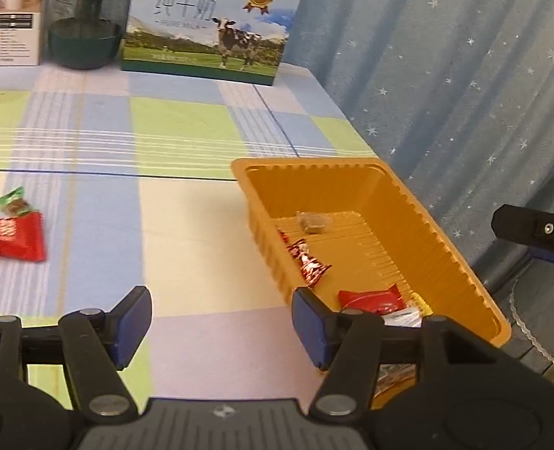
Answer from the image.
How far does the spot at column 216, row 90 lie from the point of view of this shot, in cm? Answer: 60.2 centimeters
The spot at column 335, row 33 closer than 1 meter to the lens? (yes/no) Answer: yes
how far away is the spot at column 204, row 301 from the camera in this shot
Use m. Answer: 0.330 meters
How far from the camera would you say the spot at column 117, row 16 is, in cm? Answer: 49.9 centimeters
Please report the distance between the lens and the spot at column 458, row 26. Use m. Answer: 0.767 meters
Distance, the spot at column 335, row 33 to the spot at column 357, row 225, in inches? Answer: 21.4 inches
